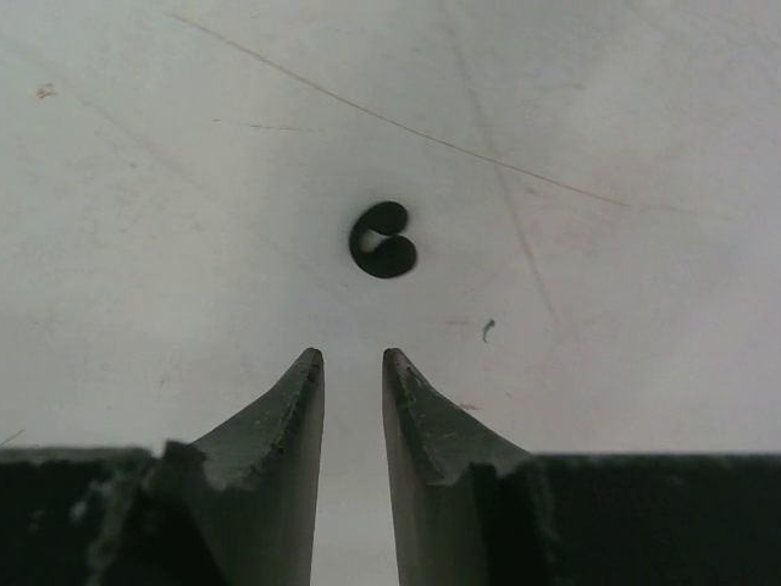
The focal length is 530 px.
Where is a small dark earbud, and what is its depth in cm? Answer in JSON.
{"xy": [388, 261], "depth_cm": 18.1}
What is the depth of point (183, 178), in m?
0.151
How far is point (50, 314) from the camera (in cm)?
15.9
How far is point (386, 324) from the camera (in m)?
0.209
